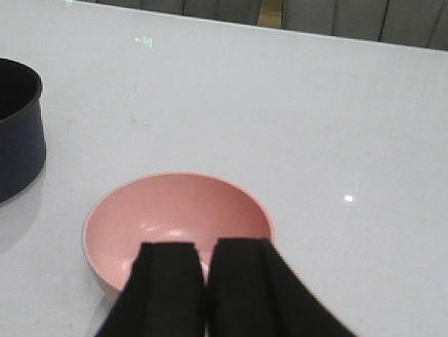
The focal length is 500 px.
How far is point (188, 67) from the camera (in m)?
0.744
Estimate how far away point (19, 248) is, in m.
0.417
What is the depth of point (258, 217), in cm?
38.2
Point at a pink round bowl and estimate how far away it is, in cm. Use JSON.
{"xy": [191, 208], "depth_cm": 41.5}
